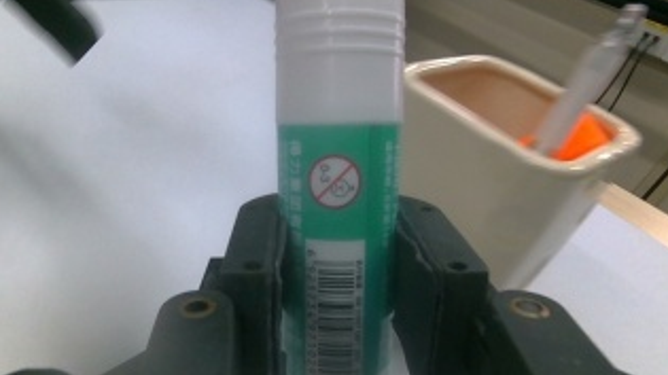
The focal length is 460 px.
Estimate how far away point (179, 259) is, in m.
0.225
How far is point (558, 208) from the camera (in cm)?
15.7
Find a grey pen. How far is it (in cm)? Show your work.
Location: (590, 79)
Opposite edges: (576, 69), (604, 87)
Span in the image = √((604 - 576)² + (87 - 69)²) = 33 px
Actual span ≈ 1.2 cm
Distance = focal length × actual span / span in the image = 460 × 1.2 / 33 = 16.7 cm
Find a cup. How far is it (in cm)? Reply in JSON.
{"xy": [503, 179], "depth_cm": 15.4}
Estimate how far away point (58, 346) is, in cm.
17.9
